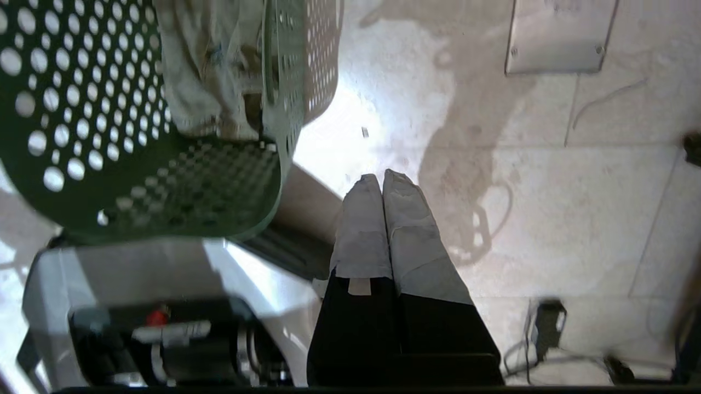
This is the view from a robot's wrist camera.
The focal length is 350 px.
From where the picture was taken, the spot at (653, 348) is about 81 cm away.
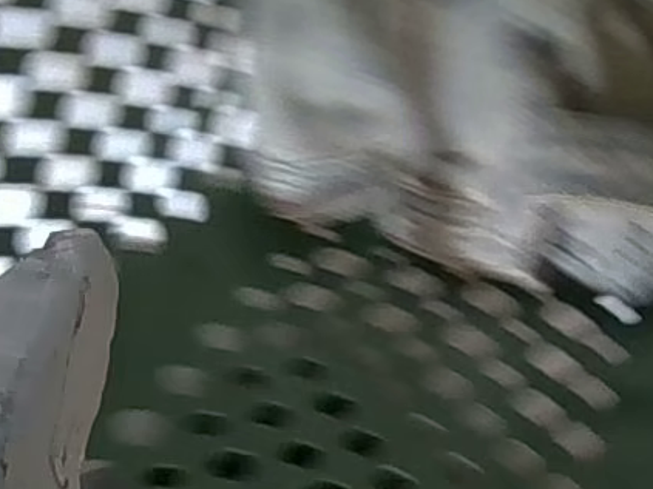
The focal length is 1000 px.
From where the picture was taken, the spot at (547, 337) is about 43 cm away.
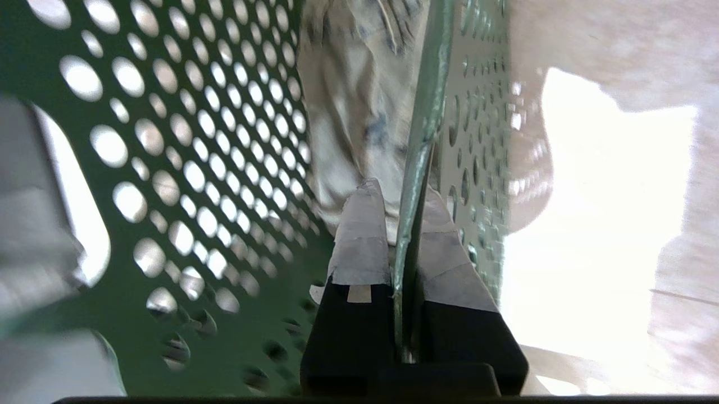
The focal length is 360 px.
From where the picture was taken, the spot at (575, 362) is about 45 cm away.
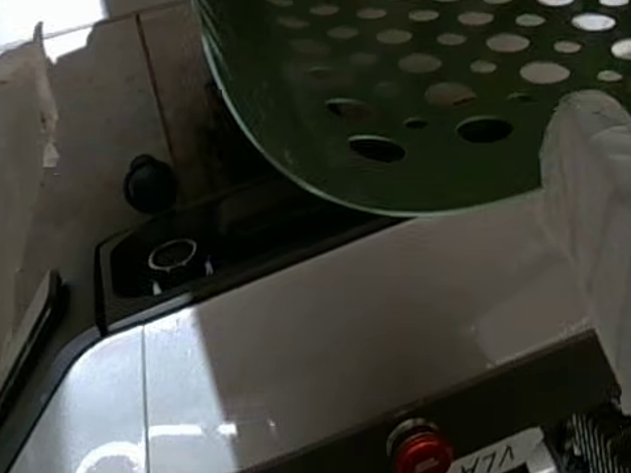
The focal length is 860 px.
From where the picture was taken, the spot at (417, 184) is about 27 cm away.
